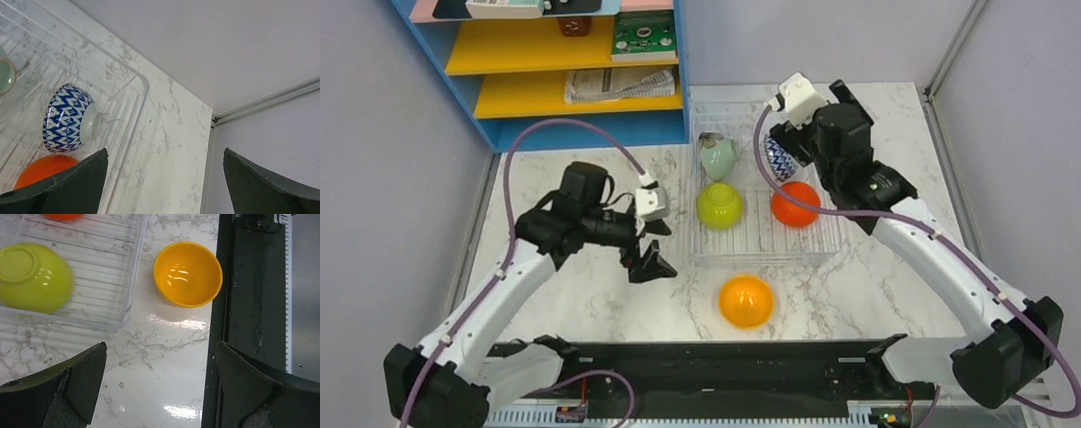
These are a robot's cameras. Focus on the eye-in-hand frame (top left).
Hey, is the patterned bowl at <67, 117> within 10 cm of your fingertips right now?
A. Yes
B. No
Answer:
B
